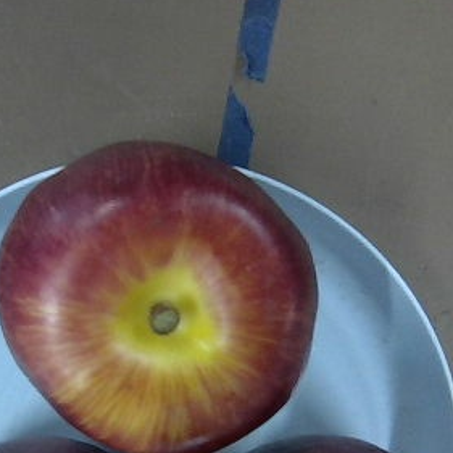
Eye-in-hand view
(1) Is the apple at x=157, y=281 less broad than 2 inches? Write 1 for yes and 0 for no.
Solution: 0
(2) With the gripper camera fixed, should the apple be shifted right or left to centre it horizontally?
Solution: right
